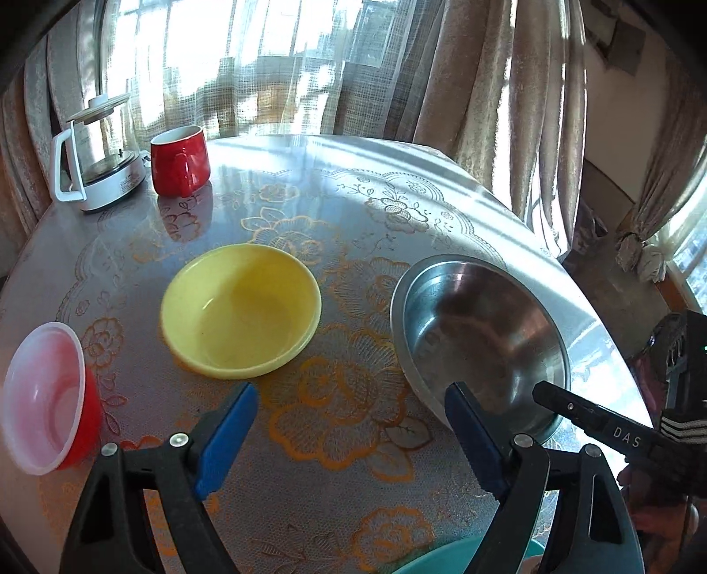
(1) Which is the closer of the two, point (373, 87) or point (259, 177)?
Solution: point (259, 177)
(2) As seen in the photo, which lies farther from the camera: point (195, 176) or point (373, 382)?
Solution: point (195, 176)
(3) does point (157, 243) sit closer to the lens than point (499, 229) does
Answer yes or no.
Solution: Yes.
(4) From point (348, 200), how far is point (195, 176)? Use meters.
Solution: 0.218
